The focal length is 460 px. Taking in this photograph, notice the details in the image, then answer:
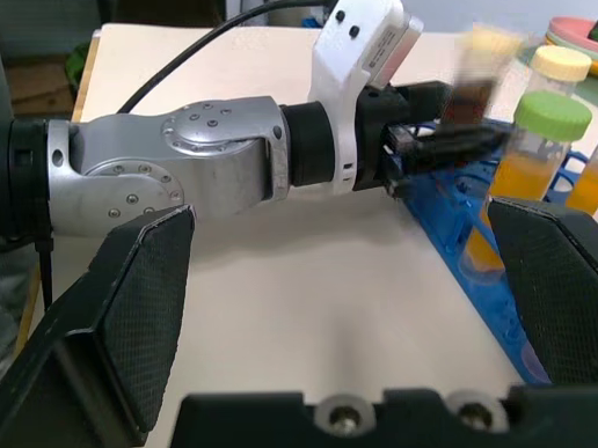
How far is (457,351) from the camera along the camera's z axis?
236 mm

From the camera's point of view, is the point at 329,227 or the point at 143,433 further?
the point at 329,227

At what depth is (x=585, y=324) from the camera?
70 mm

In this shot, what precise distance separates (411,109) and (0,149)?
0.206 meters

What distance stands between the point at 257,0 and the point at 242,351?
121.1cm

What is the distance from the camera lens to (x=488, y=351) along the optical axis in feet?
0.784

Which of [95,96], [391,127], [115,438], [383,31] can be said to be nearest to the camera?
[115,438]

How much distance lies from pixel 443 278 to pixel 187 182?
16.2 cm

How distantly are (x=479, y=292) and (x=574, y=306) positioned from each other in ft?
0.661

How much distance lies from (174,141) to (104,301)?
16.0cm

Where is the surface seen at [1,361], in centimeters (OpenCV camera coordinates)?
(-55.2, 25.6, 85.0)

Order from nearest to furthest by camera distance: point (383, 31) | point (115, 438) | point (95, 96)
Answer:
point (115, 438) → point (383, 31) → point (95, 96)

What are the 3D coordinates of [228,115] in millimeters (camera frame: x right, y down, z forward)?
(-34, -53, 224)

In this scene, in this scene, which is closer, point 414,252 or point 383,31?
point 383,31

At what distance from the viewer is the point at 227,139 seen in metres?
0.214

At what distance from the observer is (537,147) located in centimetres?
22.0

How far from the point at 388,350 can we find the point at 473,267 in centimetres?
7.9

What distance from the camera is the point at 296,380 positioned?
0.704 feet

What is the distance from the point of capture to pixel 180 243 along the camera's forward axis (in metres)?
0.094

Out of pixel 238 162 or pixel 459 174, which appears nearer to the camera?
pixel 238 162

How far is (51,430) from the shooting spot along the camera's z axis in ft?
0.191

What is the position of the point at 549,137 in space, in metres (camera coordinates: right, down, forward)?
(0.119, -0.041, 0.214)

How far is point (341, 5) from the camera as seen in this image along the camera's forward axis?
0.720ft
